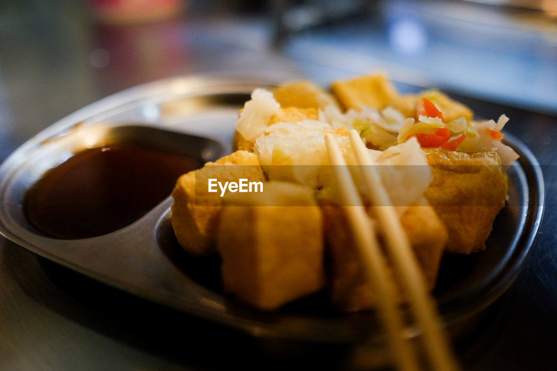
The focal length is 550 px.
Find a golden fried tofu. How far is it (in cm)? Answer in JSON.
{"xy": [272, 244], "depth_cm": 16.5}
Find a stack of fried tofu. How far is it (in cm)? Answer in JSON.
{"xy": [316, 230], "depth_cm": 16.9}
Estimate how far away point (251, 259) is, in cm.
16.6
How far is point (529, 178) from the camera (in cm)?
23.3
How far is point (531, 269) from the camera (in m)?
0.208
